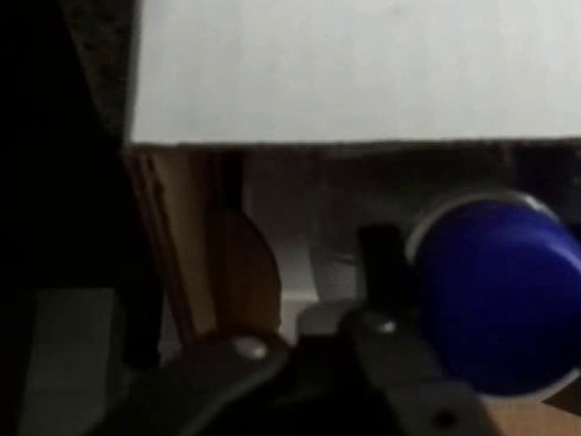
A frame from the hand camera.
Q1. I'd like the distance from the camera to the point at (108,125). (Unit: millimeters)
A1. 613 mm

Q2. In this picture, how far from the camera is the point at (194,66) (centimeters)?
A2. 15.1 cm

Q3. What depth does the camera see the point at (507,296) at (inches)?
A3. 5.5 in

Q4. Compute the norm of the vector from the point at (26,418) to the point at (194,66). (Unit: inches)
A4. 124.6 in

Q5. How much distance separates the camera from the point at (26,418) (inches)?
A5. 122.2 in

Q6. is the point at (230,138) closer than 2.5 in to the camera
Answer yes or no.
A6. No

